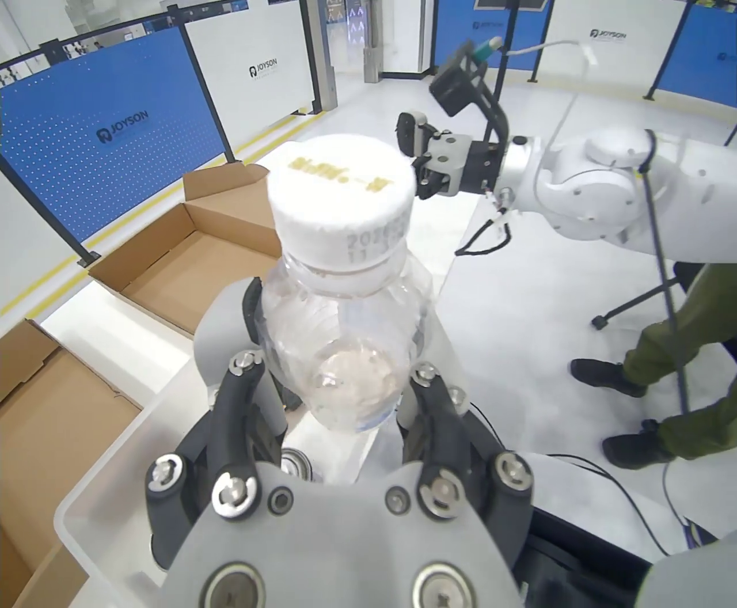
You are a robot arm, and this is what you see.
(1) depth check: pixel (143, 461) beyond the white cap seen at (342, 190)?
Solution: Yes
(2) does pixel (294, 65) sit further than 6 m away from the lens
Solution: No
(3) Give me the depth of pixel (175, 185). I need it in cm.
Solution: 229.0
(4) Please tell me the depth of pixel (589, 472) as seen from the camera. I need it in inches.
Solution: 23.0
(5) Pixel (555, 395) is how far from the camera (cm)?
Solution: 102.5
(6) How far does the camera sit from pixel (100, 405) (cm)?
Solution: 35.8
